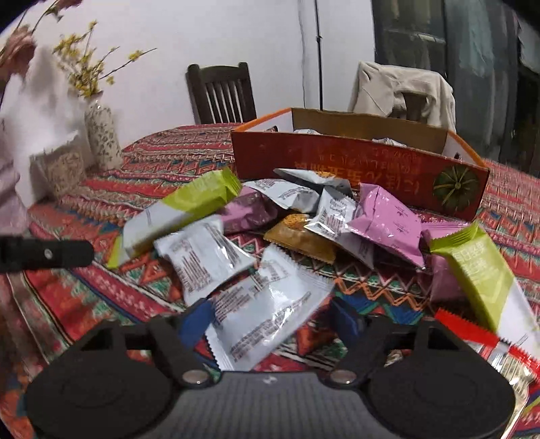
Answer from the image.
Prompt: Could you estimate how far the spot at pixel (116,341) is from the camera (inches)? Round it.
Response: 3 in

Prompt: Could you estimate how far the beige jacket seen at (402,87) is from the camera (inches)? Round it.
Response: 35 in

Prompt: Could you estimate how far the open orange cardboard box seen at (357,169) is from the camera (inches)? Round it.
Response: 10 in

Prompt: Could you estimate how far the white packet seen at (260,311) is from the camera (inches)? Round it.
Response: 5 in

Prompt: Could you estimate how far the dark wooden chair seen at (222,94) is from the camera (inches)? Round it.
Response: 36 in

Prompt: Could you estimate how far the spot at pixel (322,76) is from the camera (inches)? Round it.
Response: 57 in

